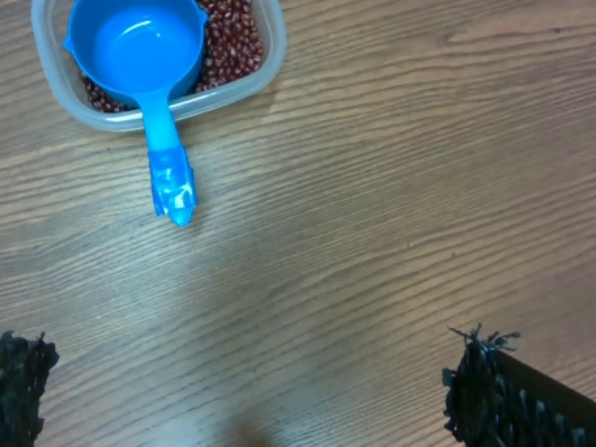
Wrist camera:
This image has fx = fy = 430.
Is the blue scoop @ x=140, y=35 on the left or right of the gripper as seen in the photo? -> left
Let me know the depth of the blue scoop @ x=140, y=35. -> 32.2 centimeters
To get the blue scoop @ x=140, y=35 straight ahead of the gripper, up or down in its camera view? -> up
